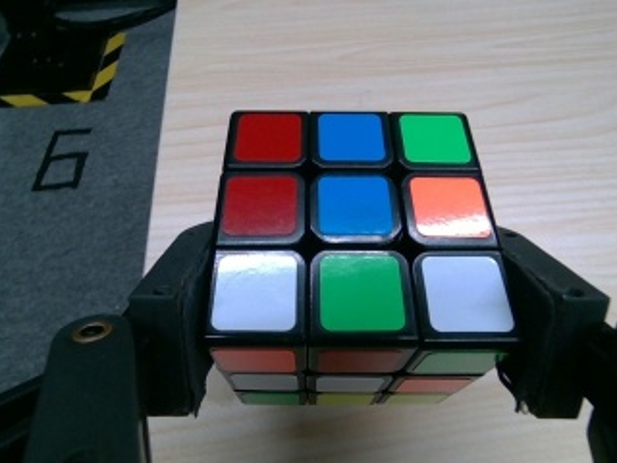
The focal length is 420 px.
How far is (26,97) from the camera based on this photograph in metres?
1.204

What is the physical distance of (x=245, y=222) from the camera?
7.9 cm

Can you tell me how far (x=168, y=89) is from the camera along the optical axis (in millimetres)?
244

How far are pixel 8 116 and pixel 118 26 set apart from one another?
47.6 cm

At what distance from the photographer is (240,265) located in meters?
0.076

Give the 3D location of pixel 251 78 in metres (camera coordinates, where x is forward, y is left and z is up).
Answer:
(0.248, 0.034, 0.091)

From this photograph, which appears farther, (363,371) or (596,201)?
(596,201)

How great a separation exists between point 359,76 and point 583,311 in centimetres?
21.1

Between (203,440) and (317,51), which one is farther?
(317,51)

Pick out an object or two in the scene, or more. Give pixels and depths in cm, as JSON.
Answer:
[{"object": "multicoloured plastic puzzle cube", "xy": [355, 244], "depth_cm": 7.7}]

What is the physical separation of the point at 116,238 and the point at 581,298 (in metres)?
0.984

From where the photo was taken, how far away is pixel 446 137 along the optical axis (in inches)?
3.53

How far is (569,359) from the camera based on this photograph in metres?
0.068

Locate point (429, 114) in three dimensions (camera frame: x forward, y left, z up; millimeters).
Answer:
(93, -27, 26)

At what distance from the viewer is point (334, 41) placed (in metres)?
0.268

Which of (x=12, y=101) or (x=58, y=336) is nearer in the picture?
(x=58, y=336)

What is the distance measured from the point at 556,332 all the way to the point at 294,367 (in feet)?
0.148

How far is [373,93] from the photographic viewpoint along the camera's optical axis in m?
0.239
